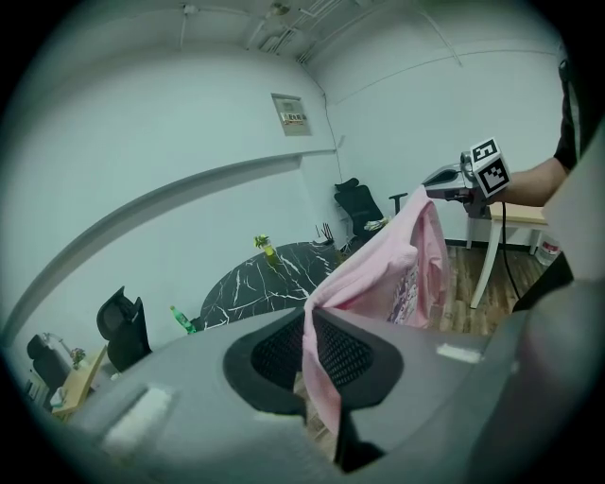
Operator: What's the distance from my viewpoint to the surface at (268, 119)? I need it in metres.
Robot: About 1.17 m
Operator: Let me check the distance from the surface at (206, 157) to the surface at (317, 150). I need it in metres.
Robot: About 1.26 m
Operator: What's the distance to the surface at (335, 112) from the camera position? I need it in metres.
Robot: About 1.59 m
Operator: Is the surface at (291, 122) more distant from the camera than 0.9 m?
Robot: Yes
Operator: Do you think the surface at (295, 122) or the surface at (206, 157) is closer to the camera?
Robot: The surface at (206, 157)
